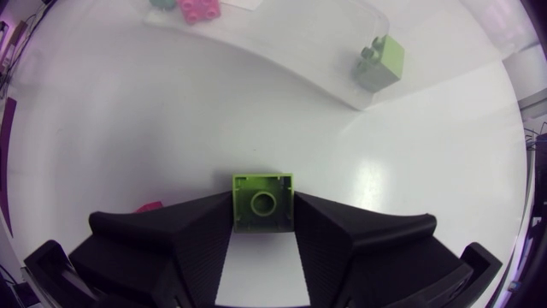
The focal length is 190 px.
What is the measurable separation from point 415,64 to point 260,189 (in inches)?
7.48

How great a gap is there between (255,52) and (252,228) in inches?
4.99

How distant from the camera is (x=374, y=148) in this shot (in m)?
0.126

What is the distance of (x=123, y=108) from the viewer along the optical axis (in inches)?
4.99

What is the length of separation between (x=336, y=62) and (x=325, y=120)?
1.97 inches

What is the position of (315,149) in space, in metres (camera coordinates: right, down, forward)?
(0.033, 0.003, 0.125)

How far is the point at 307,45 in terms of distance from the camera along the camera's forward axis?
0.136m

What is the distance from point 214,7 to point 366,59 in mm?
125

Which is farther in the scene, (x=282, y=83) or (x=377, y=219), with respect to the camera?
(x=282, y=83)

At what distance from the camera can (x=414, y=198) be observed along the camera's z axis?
120mm

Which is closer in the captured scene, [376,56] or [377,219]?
[377,219]

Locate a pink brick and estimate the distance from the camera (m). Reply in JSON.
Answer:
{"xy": [198, 9], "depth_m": 0.122}

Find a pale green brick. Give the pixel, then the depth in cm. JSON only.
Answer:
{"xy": [380, 62], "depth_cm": 9.9}

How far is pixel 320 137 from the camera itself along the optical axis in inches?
4.95

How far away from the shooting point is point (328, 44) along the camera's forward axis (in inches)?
5.41

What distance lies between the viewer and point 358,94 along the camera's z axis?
13.0cm

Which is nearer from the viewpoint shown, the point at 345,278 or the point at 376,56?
the point at 345,278

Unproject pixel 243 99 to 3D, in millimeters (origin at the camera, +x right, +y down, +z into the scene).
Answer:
(-15, -30, 129)

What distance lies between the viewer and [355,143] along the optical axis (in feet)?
0.413

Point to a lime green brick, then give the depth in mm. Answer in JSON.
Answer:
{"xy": [263, 203], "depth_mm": 129}
